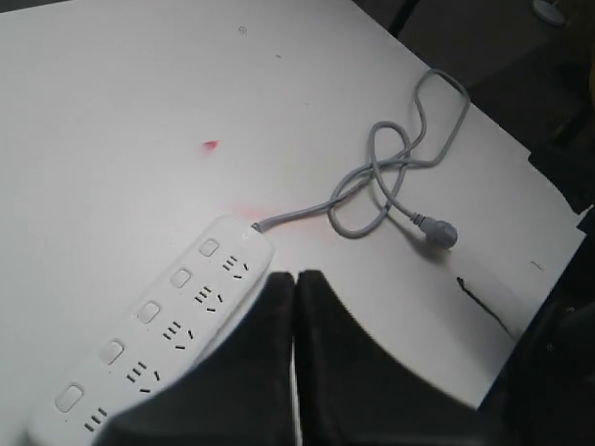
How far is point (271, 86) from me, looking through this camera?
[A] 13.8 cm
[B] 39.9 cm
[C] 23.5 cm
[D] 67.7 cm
D

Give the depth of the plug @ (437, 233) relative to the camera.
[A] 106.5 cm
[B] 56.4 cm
B

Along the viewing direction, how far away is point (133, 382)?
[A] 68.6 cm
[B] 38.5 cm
B

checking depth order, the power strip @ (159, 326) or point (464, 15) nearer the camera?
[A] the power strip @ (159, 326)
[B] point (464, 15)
A

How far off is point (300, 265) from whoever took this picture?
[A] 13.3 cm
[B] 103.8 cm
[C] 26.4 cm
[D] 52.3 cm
D

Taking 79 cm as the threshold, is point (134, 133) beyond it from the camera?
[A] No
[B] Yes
A

